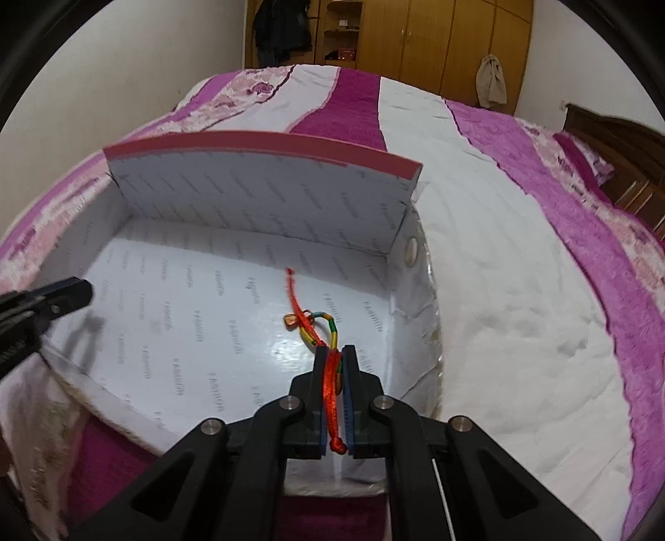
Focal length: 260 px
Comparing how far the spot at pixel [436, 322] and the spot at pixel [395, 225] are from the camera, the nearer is the spot at pixel [436, 322].
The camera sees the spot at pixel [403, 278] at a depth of 15.2 cm.
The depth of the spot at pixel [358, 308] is 15.7 cm.
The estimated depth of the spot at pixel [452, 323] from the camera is 14.9 cm.
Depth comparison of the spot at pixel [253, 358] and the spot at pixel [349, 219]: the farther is the spot at pixel [349, 219].
